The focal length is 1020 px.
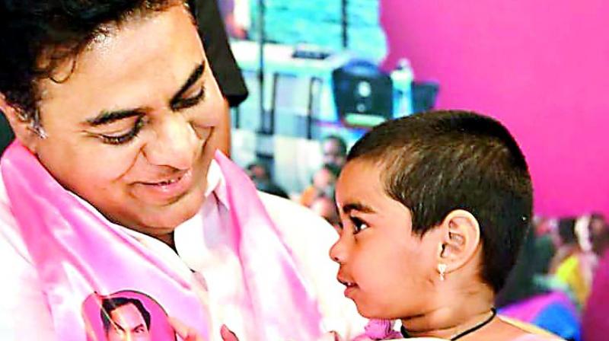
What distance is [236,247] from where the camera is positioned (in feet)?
3.76

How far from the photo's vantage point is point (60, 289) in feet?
3.28

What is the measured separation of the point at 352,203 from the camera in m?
1.14

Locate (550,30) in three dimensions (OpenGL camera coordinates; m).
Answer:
(0.55, 0.31, -2.28)

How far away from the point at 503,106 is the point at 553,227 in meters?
0.30

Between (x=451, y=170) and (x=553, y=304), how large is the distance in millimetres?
1350

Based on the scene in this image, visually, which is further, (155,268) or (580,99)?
(580,99)

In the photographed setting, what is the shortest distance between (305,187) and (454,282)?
1452 millimetres

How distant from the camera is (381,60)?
2.47 meters

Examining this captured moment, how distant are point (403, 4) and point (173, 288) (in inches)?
59.4

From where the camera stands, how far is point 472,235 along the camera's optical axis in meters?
1.11

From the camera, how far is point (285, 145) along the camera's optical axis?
2.59 meters

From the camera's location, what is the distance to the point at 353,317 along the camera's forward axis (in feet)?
3.95

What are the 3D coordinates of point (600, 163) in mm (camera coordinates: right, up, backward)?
(664, 16, -2295)

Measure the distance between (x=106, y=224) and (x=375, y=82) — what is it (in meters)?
1.50

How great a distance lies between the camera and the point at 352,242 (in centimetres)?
114

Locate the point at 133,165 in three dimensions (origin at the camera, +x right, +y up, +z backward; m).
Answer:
(-0.17, 0.00, -1.00)

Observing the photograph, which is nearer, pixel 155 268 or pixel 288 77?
pixel 155 268

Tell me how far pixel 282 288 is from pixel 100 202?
0.22 meters

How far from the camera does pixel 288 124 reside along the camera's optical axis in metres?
2.58

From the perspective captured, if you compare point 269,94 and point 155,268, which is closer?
point 155,268
